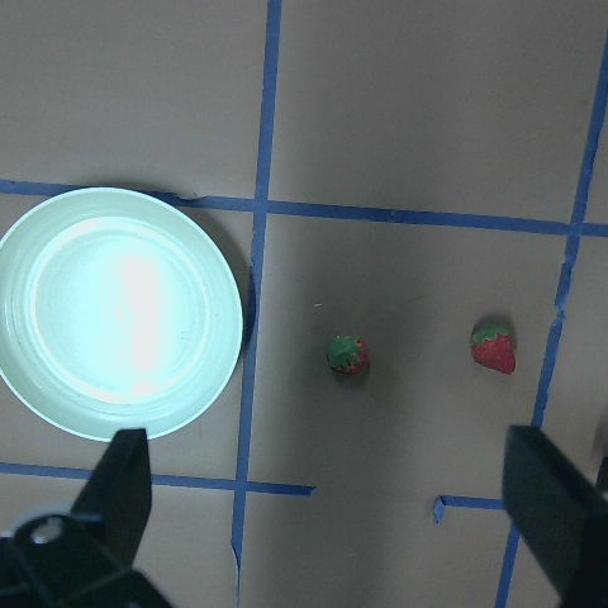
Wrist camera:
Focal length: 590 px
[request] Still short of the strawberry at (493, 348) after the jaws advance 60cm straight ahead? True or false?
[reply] False.
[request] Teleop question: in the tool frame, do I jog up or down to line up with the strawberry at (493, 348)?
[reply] down
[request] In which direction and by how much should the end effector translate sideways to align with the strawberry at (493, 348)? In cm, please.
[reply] 13.8 to the right
